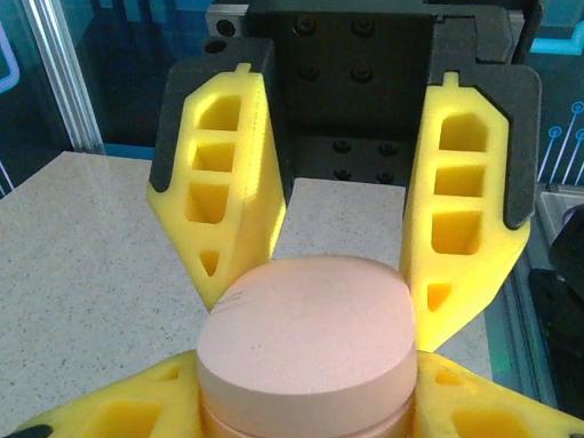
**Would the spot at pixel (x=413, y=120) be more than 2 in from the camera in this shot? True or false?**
True.

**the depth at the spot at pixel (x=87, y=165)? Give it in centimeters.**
76.8 cm.

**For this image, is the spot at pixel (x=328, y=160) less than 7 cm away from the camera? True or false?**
False.

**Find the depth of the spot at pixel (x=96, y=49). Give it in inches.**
29.1 in.

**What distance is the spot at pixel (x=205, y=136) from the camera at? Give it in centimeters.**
11.0 cm.

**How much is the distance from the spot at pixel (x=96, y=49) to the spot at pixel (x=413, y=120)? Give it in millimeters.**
743 mm.

